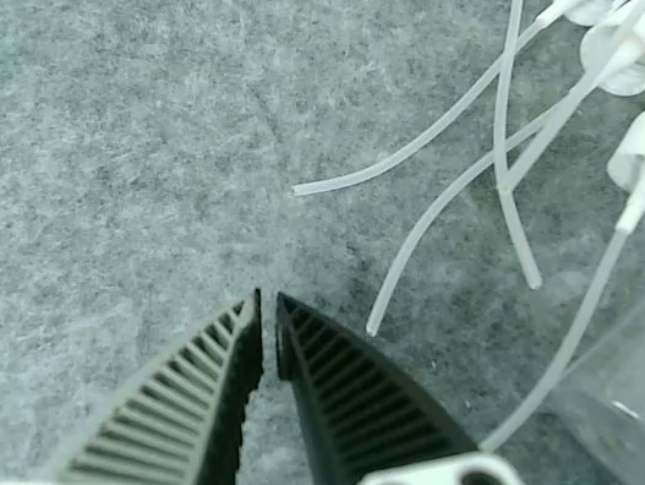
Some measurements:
the spot at <56, 317> distance from viewpoint: 17.7 centimetres
the spot at <1, 315> observed depth: 17.8 centimetres
the spot at <572, 178> distance from lens: 17.3 centimetres
the spot at <573, 14> distance from lens: 18.3 centimetres
distance the spot at <600, 12> to the spot at <458, 206>: 7.9 centimetres
the spot at <465, 252> depth from viewpoint: 17.1 centimetres
